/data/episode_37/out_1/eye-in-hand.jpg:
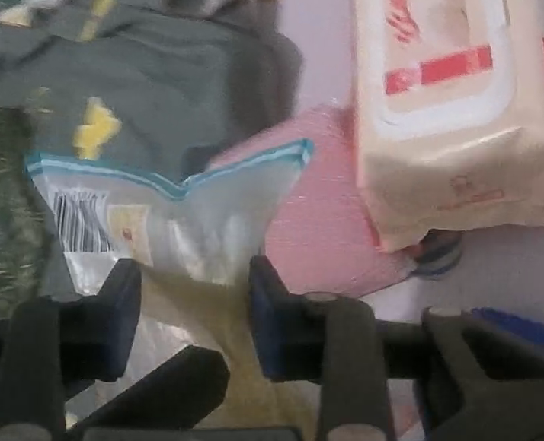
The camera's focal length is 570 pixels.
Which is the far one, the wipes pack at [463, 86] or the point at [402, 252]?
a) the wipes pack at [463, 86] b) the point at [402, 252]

b) the point at [402, 252]

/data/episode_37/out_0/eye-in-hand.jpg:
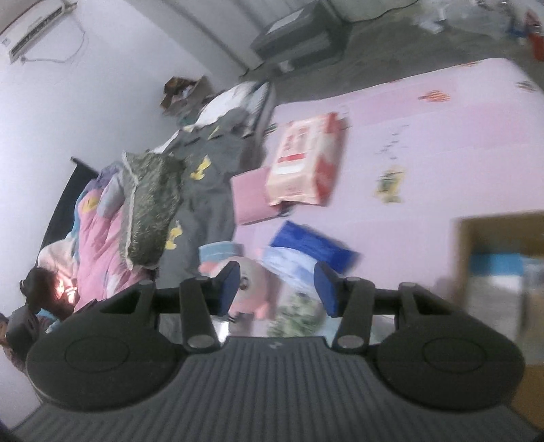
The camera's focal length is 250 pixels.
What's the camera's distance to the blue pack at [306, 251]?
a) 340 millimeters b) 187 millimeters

a) 340 millimeters

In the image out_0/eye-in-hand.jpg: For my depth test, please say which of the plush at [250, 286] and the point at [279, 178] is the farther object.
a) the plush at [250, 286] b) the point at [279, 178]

b) the point at [279, 178]

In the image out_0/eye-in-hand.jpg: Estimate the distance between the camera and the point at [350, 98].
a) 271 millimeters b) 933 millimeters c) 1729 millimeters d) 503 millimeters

d) 503 millimeters

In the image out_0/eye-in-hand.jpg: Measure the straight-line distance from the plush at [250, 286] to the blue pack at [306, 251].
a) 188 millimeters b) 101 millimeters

b) 101 millimeters

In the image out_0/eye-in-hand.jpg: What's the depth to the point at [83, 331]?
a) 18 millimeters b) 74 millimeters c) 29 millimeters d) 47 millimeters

d) 47 millimeters

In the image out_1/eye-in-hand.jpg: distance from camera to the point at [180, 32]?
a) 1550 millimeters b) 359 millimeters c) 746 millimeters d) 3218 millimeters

b) 359 millimeters

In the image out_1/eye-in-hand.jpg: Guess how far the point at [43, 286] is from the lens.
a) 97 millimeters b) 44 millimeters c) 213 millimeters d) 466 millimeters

d) 466 millimeters

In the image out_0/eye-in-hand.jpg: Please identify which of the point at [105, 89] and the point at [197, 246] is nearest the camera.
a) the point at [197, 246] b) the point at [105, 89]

a) the point at [197, 246]

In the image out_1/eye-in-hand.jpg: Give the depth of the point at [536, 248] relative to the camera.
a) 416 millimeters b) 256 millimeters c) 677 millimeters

b) 256 millimeters

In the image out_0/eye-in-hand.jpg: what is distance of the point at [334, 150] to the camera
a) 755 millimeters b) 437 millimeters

b) 437 millimeters

